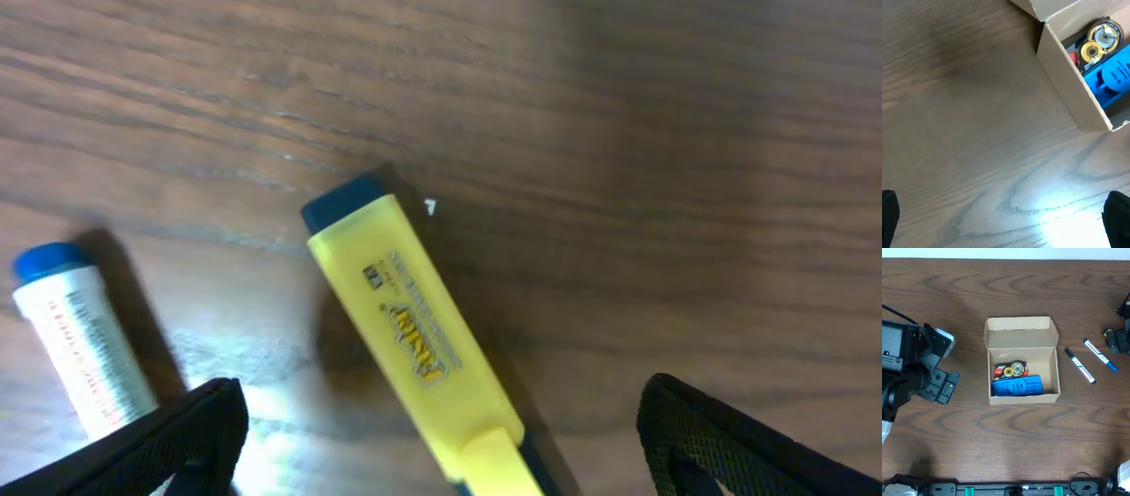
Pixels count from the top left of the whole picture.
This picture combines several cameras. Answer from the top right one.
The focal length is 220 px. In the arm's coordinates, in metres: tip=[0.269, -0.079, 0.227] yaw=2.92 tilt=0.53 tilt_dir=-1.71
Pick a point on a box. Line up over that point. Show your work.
Box: at (1075, 88)
Spot straight below the gripper: (1005, 159)
Gap right in the picture ≈ 0.080 m
Gap up in the picture ≈ 0.089 m
Picture right, in the arm's axes = (cos(yaw), sin(yaw)) = (cos(2.92), sin(2.92)) = (-0.976, 0.220)
Picture up, in the arm's axes = (-sin(yaw), cos(yaw)) = (-0.220, -0.976)
Move = gap right × picture right + gap up × picture up = 0.080 × (-0.976, 0.220) + 0.089 × (-0.220, -0.976) = (-0.098, -0.069) m
Goal = tip + move = (0.269, -0.079) + (-0.098, -0.069) = (0.171, -0.148) m
Distance to move = √((-0.098)² + (-0.069)²) = 0.120 m
Already lined up (within 0.02 m)? 0.120 ≥ 0.02, so no
